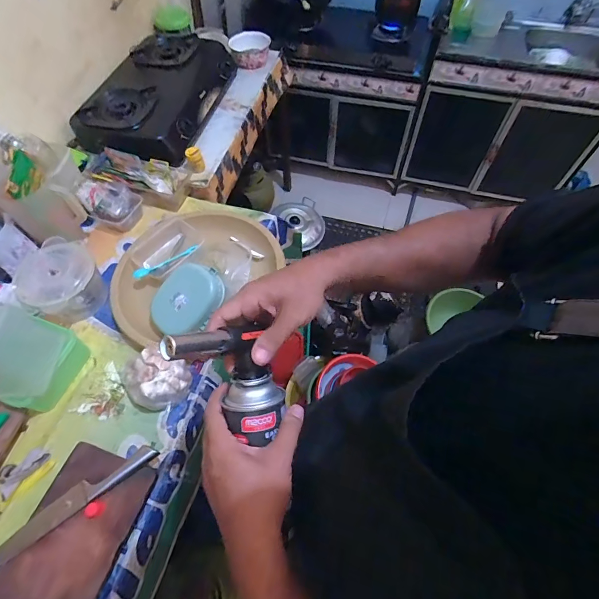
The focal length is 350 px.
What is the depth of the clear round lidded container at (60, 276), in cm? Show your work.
Opposite edges: (37, 249), (87, 318)
True size ≈ 20.6 cm
Size in pixels = √((87 - 37)² + (318 - 249)²) = 85 px
Depth = focal length · true size / size in pixels = 350 · 20.6 / 85 = 84.8 cm
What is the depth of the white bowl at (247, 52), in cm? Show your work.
Opposite edges: (228, 43), (271, 43)
True size ≈ 16.9 cm
Size in pixels = 271 - 228 = 43 px
Depth = focal length · true size / size in pixels = 350 · 16.9 / 43 = 137.6 cm
